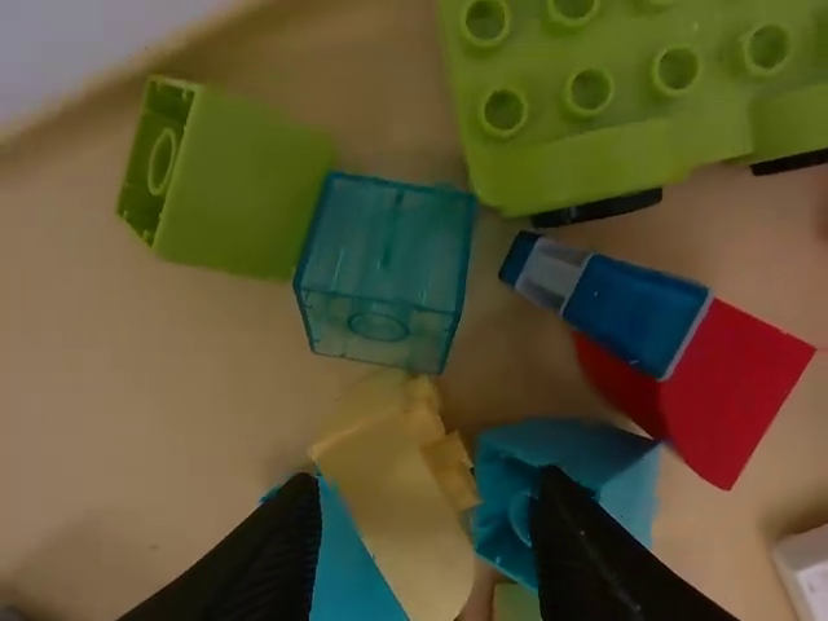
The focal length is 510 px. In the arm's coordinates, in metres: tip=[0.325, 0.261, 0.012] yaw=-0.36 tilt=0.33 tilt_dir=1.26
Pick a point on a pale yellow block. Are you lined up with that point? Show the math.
Pale yellow block: pixel (400, 511)
Spot straight below the gripper: (428, 483)
Gap right in the image ≈ -0.005 m
Gap up in the image ≈ -0.005 m
Image right, in the arm's axes = (cos(yaw), sin(yaw)) = (cos(-0.36), sin(-0.36)) = (0.936, -0.352)
Image up, in the arm's axes = (-sin(yaw), cos(yaw)) = (0.352, 0.936)
Move = gap right × image right + gap up × image up = -0.005 × (0.936, -0.352) + (-0.005) × (0.352, 0.936) = (-0.006, -0.003) m
Goal = tip + move = (0.325, 0.261) + (-0.006, -0.003) = (0.319, 0.258) m
Distance to move = √((-0.006)² + (-0.003)²) = 0.007 m
Lined up (within 0.02 m)? 0.007 < 0.02, so yes
